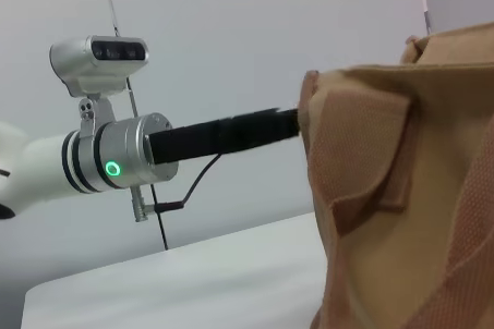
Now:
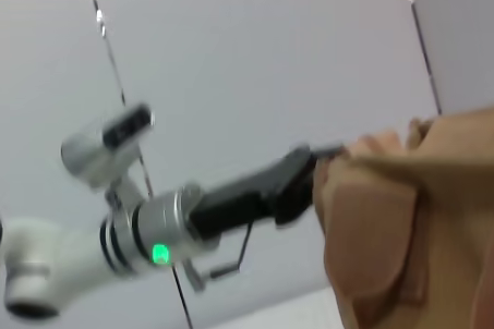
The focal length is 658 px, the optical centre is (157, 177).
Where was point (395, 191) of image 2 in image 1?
[388, 98]
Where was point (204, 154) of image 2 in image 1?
[192, 73]
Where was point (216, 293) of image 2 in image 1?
[193, 213]
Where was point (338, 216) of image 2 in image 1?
[328, 122]
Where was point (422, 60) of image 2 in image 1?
out of view
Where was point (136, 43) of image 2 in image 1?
out of view
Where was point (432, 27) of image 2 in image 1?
out of view
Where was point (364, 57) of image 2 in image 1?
out of view
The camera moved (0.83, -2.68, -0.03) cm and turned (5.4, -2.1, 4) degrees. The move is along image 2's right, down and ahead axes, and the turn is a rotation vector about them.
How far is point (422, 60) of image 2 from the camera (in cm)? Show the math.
Same point in image 1: out of view, so can't triangulate
Estimated depth ≈ 89.2 cm
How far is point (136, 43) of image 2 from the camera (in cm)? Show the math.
Same point in image 1: out of view, so can't triangulate
Estimated depth ≈ 85.2 cm
